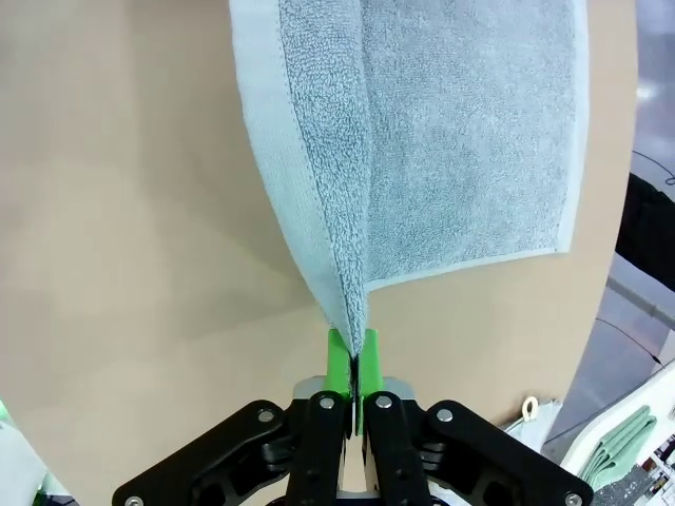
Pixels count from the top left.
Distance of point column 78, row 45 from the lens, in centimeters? 14.8 centimeters or so.
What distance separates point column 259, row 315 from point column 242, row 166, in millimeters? It's about 97 millimeters.
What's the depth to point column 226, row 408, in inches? I'd estimate 10.6 inches.
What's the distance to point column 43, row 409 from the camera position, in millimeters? It's about 225 millimeters away.
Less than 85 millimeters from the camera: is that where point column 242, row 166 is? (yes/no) no
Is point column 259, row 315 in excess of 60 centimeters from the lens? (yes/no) no
